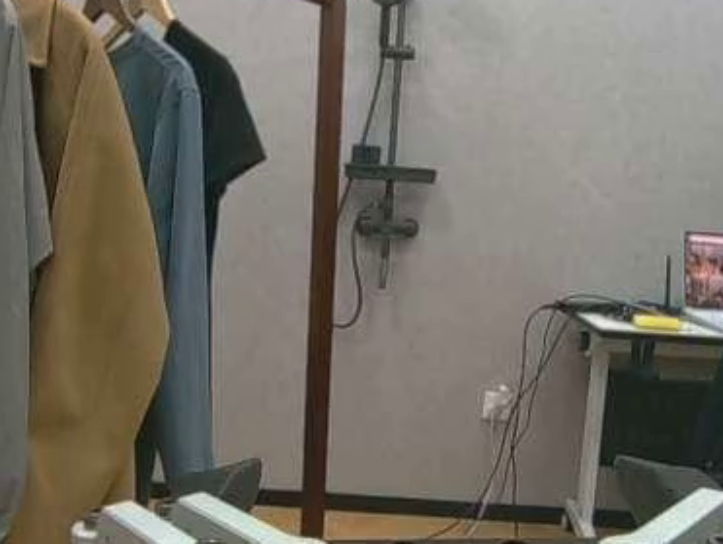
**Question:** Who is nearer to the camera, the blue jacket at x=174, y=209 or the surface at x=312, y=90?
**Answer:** the blue jacket at x=174, y=209

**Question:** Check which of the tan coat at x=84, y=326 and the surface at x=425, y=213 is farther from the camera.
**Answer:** the surface at x=425, y=213

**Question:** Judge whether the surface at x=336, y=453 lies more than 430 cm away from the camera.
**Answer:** no

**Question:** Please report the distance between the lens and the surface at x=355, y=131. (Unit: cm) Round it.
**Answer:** ~231 cm

